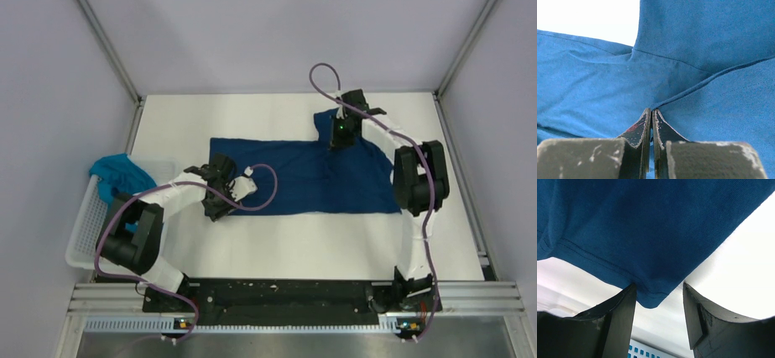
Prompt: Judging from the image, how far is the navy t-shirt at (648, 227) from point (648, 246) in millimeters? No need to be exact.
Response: 16 mm

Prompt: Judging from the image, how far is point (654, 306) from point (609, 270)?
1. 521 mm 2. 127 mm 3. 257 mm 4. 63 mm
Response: 4

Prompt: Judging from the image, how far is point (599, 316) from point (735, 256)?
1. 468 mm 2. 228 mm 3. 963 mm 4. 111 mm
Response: 4

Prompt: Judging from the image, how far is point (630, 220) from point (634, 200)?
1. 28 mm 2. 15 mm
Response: 2

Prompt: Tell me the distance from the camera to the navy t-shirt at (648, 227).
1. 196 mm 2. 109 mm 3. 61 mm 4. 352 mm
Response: 2

